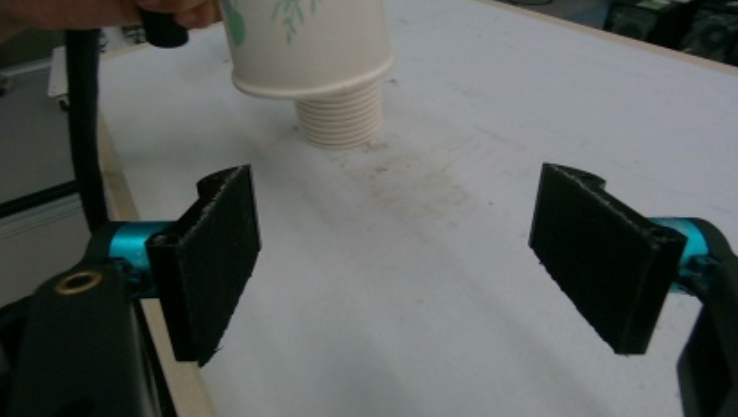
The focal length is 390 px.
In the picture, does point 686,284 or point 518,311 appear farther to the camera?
point 518,311

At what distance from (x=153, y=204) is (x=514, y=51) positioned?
0.393 meters

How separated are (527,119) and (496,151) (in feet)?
0.188

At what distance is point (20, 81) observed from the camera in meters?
2.007

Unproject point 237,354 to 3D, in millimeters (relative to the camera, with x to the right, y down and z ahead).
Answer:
(-66, 74, 195)

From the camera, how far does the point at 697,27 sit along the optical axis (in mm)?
1385

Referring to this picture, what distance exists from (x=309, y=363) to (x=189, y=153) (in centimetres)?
22.1

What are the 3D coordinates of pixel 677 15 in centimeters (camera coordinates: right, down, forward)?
(105.7, -66.1, 134.3)

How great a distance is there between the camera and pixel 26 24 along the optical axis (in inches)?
8.43

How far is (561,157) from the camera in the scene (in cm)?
29.3

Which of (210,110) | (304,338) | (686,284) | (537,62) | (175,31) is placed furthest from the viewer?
(537,62)

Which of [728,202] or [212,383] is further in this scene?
[728,202]

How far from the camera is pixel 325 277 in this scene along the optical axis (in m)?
0.226

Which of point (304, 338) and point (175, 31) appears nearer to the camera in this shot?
point (304, 338)

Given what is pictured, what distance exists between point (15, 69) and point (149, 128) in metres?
2.588

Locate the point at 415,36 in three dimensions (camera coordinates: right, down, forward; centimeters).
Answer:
(5.7, -21.1, 48.0)

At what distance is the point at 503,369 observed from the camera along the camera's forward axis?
0.597 ft

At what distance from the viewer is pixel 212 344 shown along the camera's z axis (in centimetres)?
8.1

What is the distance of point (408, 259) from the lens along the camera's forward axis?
232 millimetres

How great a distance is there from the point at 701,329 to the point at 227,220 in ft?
0.314

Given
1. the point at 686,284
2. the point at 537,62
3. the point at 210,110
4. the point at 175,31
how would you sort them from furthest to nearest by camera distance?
the point at 537,62
the point at 210,110
the point at 175,31
the point at 686,284

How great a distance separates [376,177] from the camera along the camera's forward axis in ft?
0.947

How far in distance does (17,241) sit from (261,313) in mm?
1384
